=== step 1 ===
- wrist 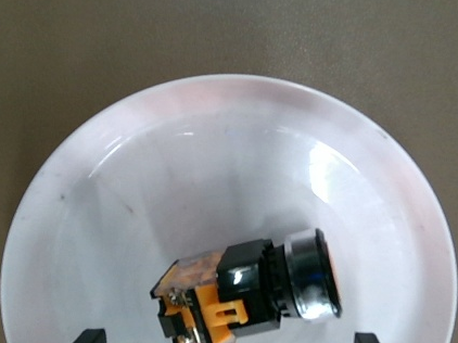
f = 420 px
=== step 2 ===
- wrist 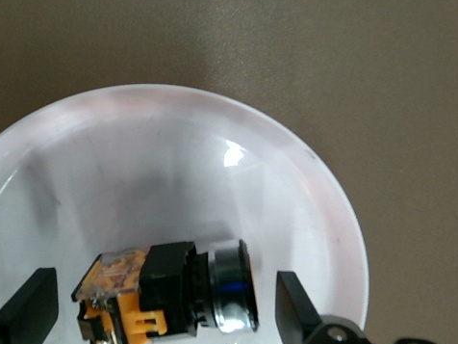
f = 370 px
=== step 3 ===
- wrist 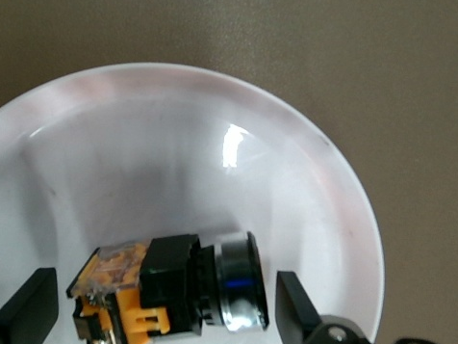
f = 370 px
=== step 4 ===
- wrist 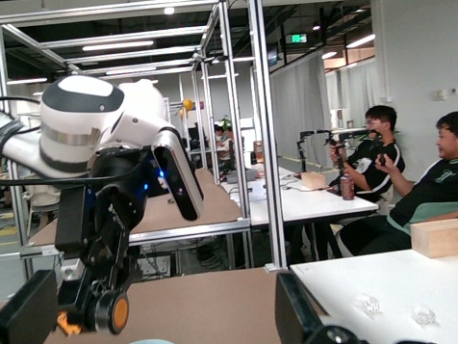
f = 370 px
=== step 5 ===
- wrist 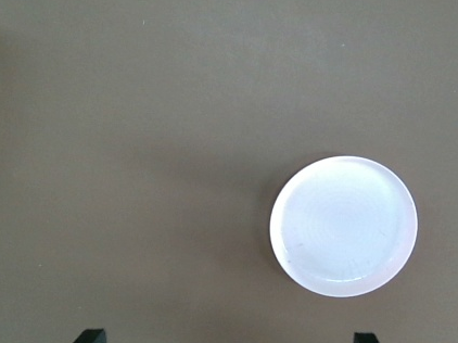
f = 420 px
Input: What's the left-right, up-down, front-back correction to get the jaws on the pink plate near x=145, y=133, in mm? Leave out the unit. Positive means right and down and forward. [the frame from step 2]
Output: (-10, -65, 2)
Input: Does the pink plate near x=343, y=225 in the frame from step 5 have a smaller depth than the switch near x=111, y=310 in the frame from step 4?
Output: no
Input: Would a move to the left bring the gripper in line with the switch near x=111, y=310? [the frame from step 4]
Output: yes
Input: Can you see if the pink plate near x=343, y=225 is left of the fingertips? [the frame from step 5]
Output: no
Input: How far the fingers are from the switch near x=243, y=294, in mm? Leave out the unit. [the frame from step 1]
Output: 28
